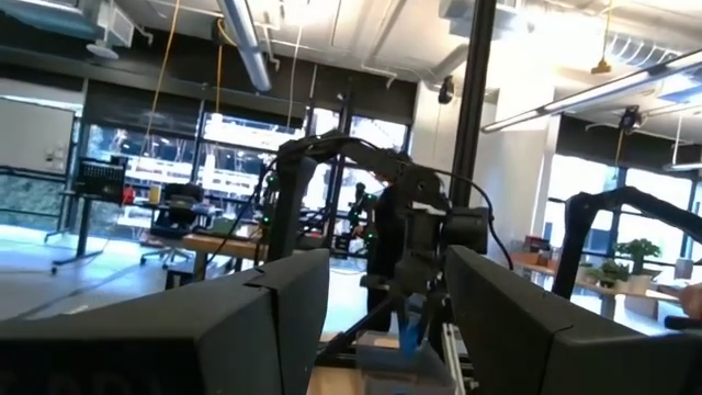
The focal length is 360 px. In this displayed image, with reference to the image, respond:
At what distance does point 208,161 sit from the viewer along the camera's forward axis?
14.150ft

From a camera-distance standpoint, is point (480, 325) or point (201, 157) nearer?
point (480, 325)

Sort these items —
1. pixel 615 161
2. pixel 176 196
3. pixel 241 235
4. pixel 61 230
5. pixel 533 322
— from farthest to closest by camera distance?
1. pixel 615 161
2. pixel 61 230
3. pixel 176 196
4. pixel 241 235
5. pixel 533 322

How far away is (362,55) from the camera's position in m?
4.400

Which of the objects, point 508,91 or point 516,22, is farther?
point 508,91

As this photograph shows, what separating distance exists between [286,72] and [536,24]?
2915 mm

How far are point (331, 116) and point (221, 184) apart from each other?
5.371 feet

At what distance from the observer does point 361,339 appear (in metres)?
0.691

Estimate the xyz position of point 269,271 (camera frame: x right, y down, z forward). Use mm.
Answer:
(-19, 16, 80)

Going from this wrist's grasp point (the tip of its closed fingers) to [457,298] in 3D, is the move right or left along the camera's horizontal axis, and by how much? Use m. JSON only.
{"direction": "right", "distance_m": 0.017}

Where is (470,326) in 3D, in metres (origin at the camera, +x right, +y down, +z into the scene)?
(0.029, 0.031, 0.088)

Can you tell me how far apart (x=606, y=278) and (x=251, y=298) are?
3958 mm

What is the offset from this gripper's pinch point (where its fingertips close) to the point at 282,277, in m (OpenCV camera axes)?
(-0.026, -0.003, -0.033)

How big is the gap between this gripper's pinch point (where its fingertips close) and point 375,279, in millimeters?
479

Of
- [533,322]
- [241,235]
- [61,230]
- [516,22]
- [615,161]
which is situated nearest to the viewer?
[533,322]

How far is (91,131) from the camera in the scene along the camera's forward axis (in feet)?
13.424

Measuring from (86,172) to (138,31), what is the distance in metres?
1.874

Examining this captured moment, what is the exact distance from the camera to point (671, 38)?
274.9 cm

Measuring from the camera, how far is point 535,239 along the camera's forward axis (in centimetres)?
391.8

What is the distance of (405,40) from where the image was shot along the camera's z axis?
4010 millimetres

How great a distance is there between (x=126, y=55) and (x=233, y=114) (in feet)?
4.533

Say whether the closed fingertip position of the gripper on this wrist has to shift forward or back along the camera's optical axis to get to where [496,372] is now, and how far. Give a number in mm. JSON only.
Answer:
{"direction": "back", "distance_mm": 33}

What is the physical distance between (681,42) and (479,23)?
10.408 ft

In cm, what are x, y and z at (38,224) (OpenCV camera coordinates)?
(-349.0, 25.8, 388.3)

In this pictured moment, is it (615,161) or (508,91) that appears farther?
(615,161)

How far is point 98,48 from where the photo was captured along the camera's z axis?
153.29 inches

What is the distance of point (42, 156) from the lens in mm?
3947
